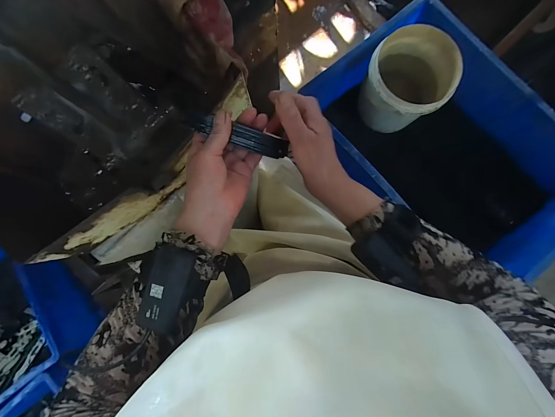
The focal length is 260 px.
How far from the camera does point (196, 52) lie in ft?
1.62

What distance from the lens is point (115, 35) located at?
426 millimetres

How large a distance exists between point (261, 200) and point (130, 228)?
0.899 ft

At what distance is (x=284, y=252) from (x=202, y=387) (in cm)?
26.1

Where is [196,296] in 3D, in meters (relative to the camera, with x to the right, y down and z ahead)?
(-0.086, 0.093, 0.273)

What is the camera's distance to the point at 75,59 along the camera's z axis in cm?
41.8

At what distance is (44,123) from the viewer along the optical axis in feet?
1.50

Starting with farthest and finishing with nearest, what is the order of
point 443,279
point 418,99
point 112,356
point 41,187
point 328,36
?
point 328,36 → point 418,99 → point 41,187 → point 443,279 → point 112,356

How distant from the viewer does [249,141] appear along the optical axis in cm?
31.4

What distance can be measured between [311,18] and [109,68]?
1.26 metres

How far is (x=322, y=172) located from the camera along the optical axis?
28.2cm

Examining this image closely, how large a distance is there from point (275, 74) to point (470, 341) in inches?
35.40

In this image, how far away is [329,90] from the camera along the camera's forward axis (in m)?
0.55

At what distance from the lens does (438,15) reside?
51.6cm

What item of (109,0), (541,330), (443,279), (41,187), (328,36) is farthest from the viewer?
(328,36)

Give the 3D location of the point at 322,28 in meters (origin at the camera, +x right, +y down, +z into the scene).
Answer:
(0.236, -0.936, 1.349)

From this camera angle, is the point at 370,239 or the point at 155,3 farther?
the point at 155,3

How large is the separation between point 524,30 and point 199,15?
107.7cm

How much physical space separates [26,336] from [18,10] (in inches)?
25.03

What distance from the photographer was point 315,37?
4.385ft

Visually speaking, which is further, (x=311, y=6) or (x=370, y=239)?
(x=311, y=6)

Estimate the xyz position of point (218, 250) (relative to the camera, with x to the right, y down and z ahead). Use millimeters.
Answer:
(-63, 45, 277)

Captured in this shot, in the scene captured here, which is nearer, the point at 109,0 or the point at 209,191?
the point at 209,191
